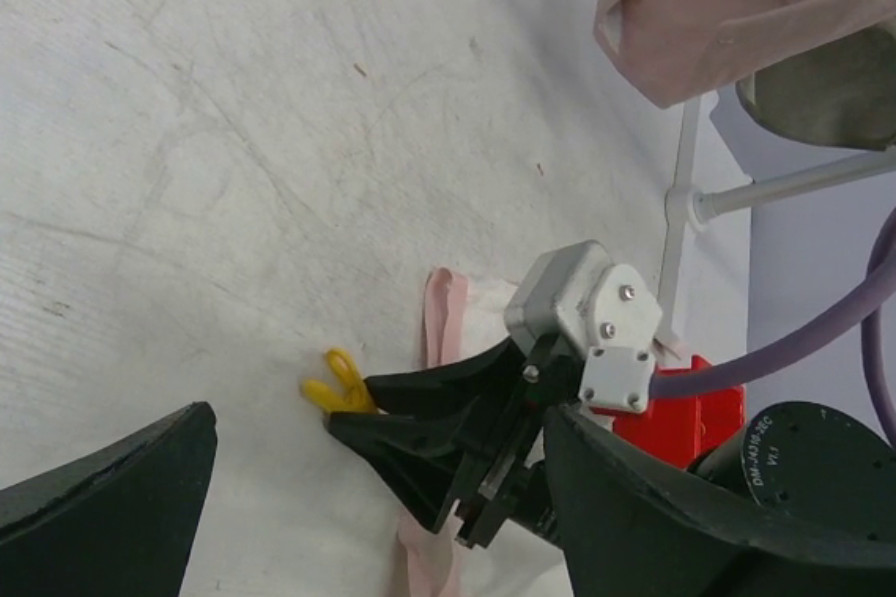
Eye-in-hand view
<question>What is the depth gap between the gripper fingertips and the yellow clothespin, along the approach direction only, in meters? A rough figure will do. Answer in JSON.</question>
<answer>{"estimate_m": 0.11}</answer>
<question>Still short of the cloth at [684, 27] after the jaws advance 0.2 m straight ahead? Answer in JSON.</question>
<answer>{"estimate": true}</answer>
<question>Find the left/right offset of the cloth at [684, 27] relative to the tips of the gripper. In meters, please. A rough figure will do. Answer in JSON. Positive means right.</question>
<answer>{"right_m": 0.18}</answer>
